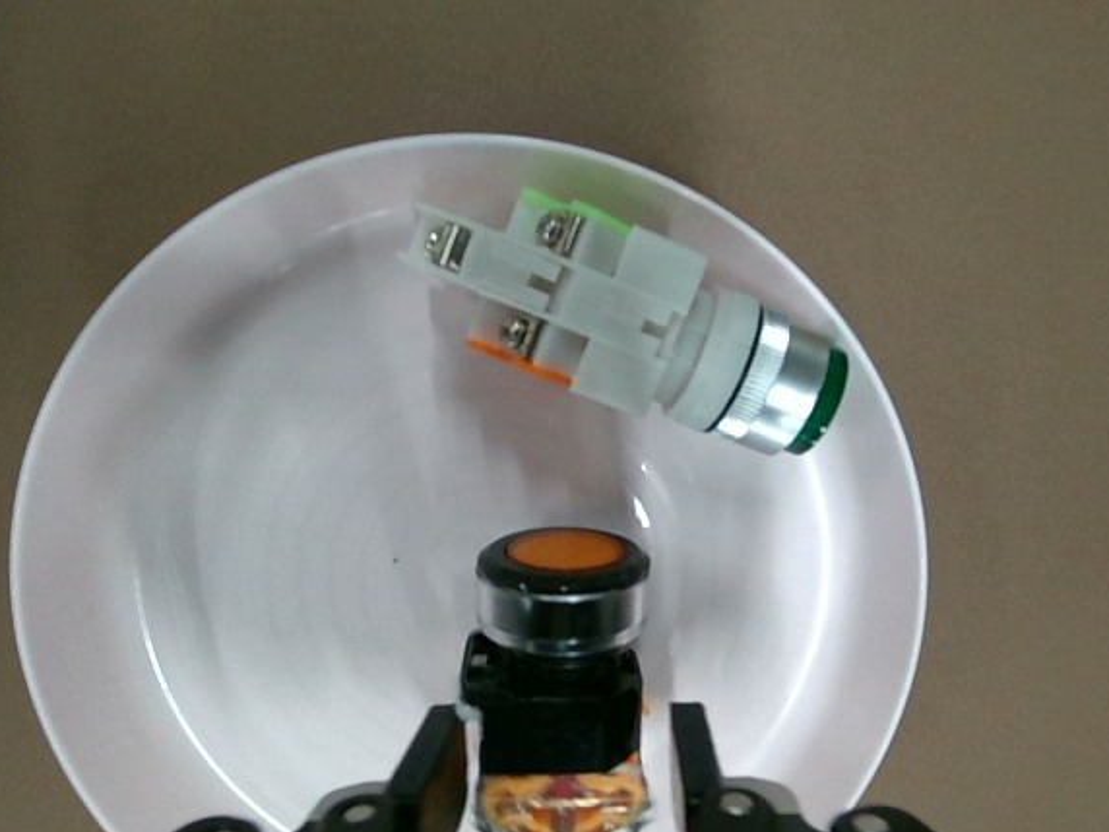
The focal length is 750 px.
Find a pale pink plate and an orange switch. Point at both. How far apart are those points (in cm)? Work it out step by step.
Pale pink plate: pixel (107, 485), depth ≈ 15.3 cm
Orange switch: pixel (561, 660), depth ≈ 14.1 cm
Offset across the image ≈ 10.0 cm
Depth offset = 15.3 - 14.1 = 1.2 cm
Straight-line distance = √(offset across the image² + depth offset²) = √(10.0² + 1.2²) = 10.1 cm
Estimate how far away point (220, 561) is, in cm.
16.4
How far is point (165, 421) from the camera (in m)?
0.154
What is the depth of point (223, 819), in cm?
11.1
